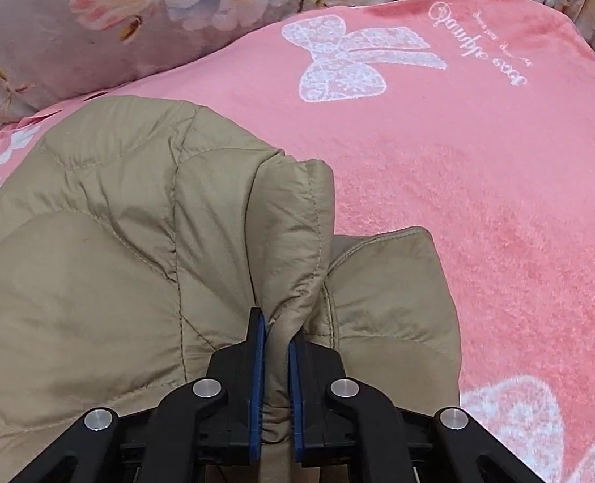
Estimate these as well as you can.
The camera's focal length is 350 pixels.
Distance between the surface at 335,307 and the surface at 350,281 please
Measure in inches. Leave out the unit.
0.5
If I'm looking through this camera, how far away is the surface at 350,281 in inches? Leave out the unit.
5.0
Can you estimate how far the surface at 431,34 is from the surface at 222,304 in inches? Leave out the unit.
22.6
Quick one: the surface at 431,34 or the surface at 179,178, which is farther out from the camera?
surface at 431,34
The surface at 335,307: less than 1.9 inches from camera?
nope
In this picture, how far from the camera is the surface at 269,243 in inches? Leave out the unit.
4.5
